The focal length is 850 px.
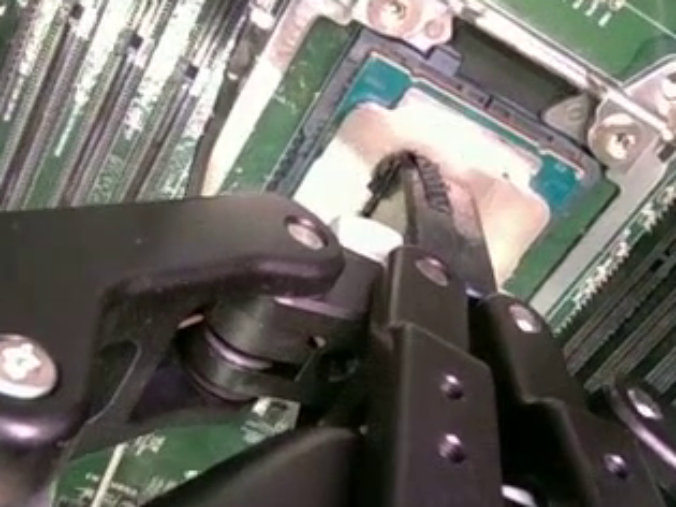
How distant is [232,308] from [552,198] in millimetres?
72

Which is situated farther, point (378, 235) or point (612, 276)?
point (612, 276)

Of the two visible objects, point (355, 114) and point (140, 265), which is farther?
point (355, 114)

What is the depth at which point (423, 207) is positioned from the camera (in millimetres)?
146

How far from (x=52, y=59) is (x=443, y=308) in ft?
0.266

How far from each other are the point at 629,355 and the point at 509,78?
0.231 ft

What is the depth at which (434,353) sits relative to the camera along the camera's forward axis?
0.100 meters

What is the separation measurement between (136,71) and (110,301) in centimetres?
7.2

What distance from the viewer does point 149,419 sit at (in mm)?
106

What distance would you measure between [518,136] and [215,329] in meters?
0.069

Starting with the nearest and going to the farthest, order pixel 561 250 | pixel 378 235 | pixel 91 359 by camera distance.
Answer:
1. pixel 91 359
2. pixel 378 235
3. pixel 561 250

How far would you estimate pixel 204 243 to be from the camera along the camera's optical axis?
10.4 centimetres

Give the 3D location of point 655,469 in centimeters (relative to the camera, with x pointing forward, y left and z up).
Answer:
(11.3, -4.3, -2.9)

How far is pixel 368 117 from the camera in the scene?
147mm

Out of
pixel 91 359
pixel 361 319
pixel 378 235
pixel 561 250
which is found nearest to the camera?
pixel 91 359

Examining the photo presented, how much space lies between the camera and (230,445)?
0.202 metres

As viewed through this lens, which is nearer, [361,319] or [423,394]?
[423,394]

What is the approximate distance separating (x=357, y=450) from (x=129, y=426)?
0.031 meters

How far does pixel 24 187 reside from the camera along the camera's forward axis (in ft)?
0.525

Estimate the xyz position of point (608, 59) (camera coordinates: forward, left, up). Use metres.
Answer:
(0.150, -0.048, 0.034)

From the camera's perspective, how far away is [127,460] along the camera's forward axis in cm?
20.3

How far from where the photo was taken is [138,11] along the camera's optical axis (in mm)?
143

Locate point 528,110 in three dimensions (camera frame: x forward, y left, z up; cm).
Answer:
(15.4, -3.5, 2.6)
